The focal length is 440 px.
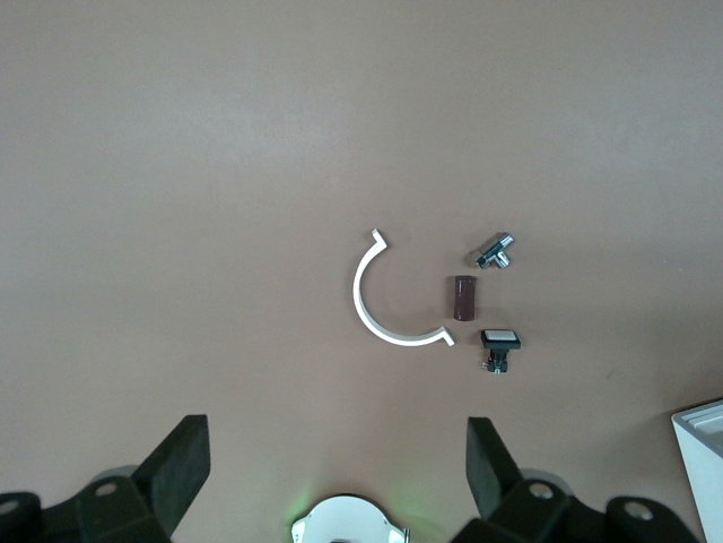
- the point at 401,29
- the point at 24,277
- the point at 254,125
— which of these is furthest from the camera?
the point at 24,277

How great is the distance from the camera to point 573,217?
0.607m

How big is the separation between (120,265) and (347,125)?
0.404m

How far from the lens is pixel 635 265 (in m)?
0.615

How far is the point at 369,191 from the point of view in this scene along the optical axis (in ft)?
2.026

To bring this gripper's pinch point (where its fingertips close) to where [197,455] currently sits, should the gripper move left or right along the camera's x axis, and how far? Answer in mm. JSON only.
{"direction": "left", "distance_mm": 45}

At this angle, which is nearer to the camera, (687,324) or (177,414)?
(687,324)

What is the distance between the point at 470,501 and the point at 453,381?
0.215 meters

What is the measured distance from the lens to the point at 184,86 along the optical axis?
23.75 inches

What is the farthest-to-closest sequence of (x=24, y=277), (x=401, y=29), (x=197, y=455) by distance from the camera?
(x=24, y=277), (x=401, y=29), (x=197, y=455)

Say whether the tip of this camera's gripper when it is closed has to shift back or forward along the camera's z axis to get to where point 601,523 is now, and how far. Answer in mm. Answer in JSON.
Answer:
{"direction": "back", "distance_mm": 65}

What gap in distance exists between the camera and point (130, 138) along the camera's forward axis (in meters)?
0.624

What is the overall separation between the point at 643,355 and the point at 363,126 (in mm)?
527

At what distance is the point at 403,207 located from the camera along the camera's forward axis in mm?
619

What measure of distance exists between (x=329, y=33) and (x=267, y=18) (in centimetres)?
8.5

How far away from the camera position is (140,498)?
0.355 feet

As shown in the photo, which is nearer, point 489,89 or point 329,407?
point 489,89

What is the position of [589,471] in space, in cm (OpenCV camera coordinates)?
(35.5, 30.8, 68.8)

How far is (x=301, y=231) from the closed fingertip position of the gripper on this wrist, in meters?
0.496

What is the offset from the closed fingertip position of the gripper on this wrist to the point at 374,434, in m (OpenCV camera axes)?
(0.025, 0.191, 0.535)

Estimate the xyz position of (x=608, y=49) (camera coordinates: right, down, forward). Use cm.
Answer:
(31.3, -29.2, 55.8)

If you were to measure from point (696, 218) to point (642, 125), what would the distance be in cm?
15.1

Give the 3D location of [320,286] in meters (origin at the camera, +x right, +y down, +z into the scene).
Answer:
(-0.067, 0.015, 0.652)

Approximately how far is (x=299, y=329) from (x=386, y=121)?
12.90 inches

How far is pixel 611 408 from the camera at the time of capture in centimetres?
66.3

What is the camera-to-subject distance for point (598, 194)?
0.597 m

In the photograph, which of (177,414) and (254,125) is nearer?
(254,125)
